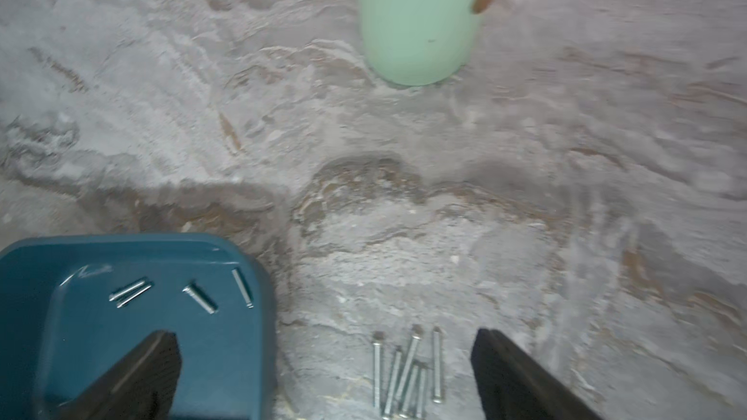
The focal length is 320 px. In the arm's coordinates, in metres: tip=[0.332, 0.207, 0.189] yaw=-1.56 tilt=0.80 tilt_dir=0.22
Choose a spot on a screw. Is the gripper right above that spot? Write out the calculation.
Screw: pixel (396, 362)
Where the gripper would land: (376, 303)
Gap right in the image ≈ 0.014 m
Gap up in the image ≈ -0.039 m
Image right, in the arm's axes = (cos(yaw), sin(yaw)) = (cos(-1.56), sin(-1.56)) = (0.011, -1.000)
Image up, in the arm's axes = (-sin(yaw), cos(yaw)) = (1.000, 0.011)
Move = gap right × image right + gap up × image up = 0.014 × (0.011, -1.000) + (-0.039) × (1.000, 0.011) = (-0.039, -0.014) m
Goal = tip + move = (0.332, 0.207) + (-0.039, -0.014) = (0.293, 0.193) m
Length of the move = √((-0.039)² + (-0.014)²) = 0.041 m
Lined up (within 0.02 m)? 0.041 ≥ 0.02, so no
